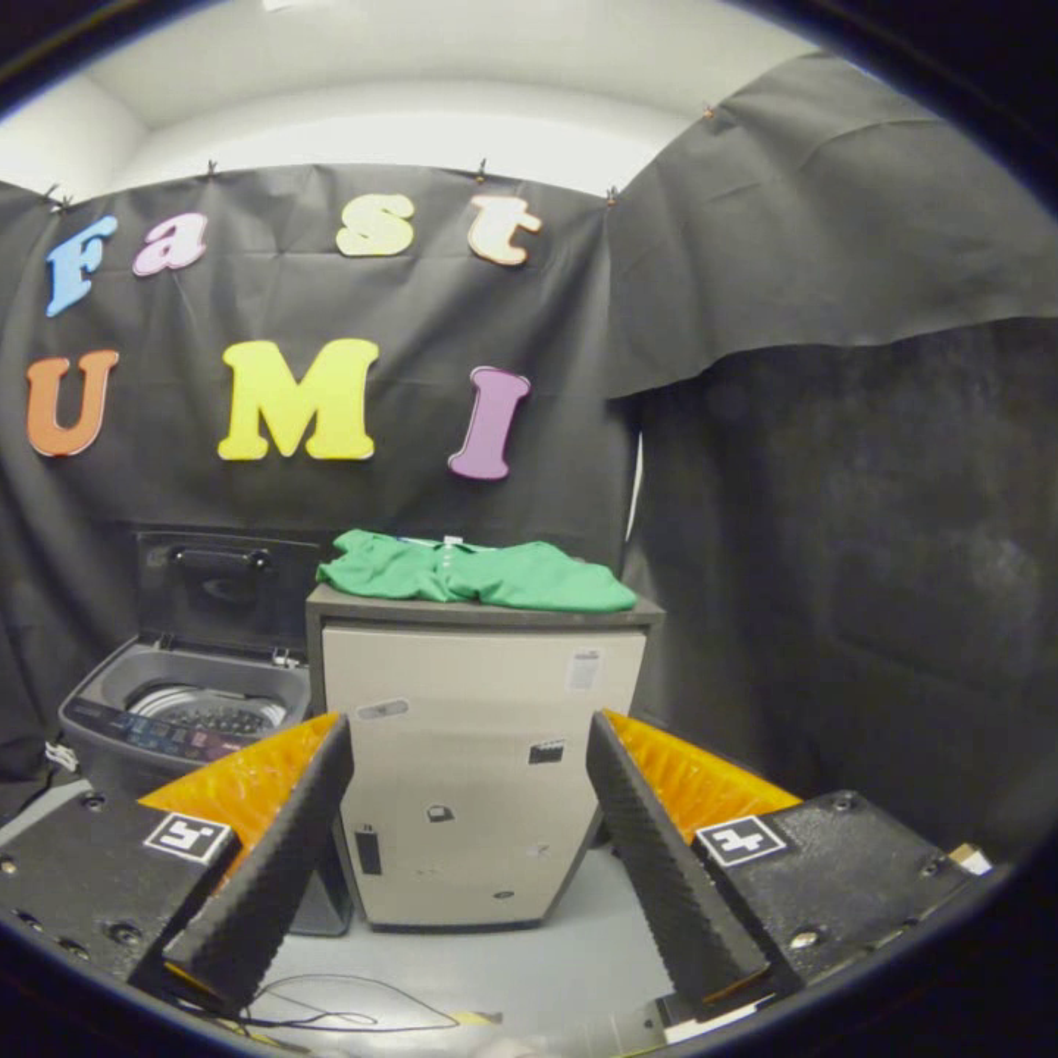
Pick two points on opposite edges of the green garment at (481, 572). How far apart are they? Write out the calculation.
Real size ~ 34.2 cm
Opposite edges: (325, 562), (619, 581)
Apparent size = sqrt((619 - 325)**2 + (581 - 562)**2) = 295 px
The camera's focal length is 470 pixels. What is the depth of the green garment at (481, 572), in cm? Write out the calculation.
Distance = focal length * real size / apparent size = 470 * 34.2 / 295 = 54.5 cm
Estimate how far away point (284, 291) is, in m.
0.89
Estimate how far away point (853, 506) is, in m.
0.49
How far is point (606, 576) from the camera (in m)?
0.55
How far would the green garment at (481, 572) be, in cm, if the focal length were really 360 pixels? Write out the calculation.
Distance = focal length * real size / apparent size = 360 * 34.2 / 295 = 41.7 cm
